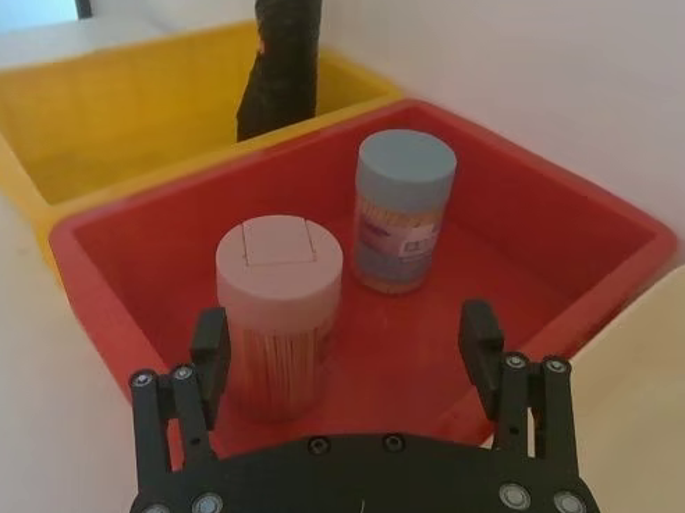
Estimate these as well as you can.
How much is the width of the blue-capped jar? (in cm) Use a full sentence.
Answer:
For the blue-capped jar, the width is 4.3 cm.
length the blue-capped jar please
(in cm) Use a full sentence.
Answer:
At its longest, the blue-capped jar measures roughly 8.9 cm.
